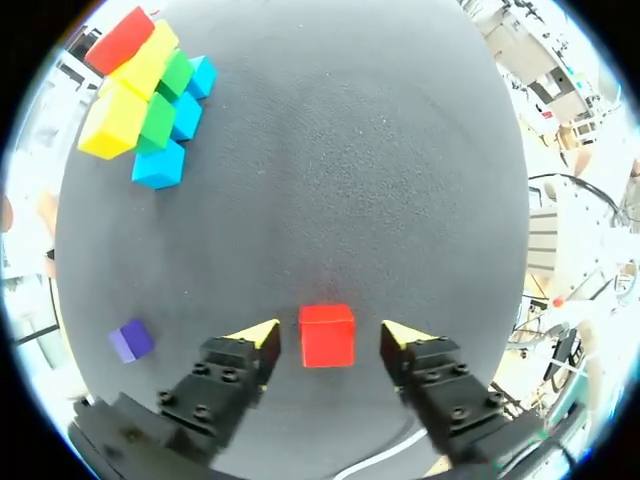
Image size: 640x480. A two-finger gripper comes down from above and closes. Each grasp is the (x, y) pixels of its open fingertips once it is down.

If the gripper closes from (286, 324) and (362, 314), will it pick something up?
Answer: Yes

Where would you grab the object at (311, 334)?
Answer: [[286, 329], [361, 325]]

